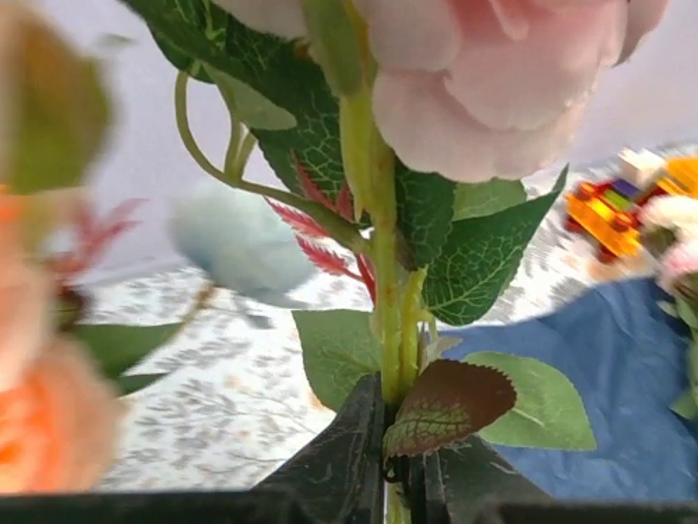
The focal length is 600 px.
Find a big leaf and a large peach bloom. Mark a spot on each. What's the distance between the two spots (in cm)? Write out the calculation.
Big leaf: at (546, 422), depth ≈ 13.6 cm
Large peach bloom: at (497, 42), depth ≈ 6.8 cm
Difference across the image ≈ 5.9 cm
Depth difference = 13.6 - 6.8 = 6.8 cm
Total distance = sqrt(difference across the image^2 + depth difference^2) = sqrt(5.9^2 + 6.8^2) = 9.0 cm
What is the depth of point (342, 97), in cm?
8.1
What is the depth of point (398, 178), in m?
0.091
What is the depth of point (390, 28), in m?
0.070
